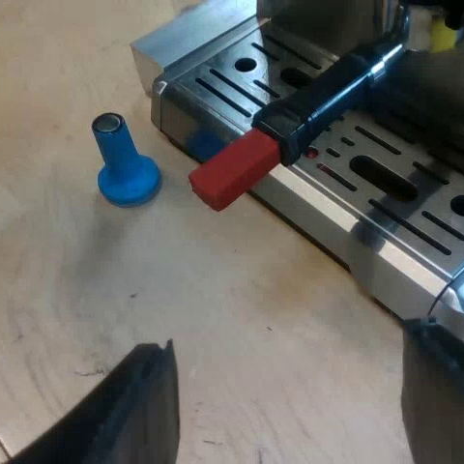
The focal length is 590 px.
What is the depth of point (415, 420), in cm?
12.0
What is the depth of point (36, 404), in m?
0.389
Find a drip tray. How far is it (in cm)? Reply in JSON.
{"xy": [391, 188], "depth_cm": 41.6}
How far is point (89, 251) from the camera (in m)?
0.462
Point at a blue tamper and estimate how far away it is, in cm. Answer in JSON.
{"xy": [129, 176], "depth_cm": 47.5}
